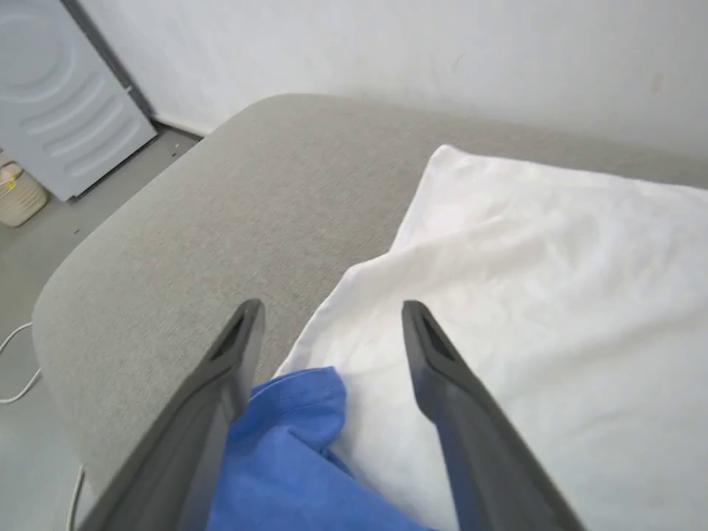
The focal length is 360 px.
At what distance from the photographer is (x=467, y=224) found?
286 mm

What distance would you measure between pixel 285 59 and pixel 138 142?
1076 millimetres

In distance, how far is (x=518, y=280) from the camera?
0.24 meters

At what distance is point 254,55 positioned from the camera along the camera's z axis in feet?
2.46

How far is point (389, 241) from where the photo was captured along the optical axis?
0.961 feet

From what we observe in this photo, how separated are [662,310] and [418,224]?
0.16 metres

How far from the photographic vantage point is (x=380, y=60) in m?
0.55

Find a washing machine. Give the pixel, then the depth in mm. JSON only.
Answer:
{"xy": [11, 88], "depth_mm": 1069}

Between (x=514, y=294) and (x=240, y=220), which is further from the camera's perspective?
(x=240, y=220)

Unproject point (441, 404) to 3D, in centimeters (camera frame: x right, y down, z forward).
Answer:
(2.0, 3.2, 8.4)

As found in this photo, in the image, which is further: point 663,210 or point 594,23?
point 594,23

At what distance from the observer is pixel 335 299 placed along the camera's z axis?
0.27 metres

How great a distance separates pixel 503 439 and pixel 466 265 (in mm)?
201

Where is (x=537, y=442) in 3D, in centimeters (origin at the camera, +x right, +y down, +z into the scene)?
(9.2, 8.9, 18.5)

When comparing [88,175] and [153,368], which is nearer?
[153,368]

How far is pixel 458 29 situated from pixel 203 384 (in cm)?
51.2

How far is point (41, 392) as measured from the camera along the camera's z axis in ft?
2.65

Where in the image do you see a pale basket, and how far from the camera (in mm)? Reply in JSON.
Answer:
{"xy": [8, 195], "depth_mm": 1277}

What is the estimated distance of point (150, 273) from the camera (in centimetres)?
35.1
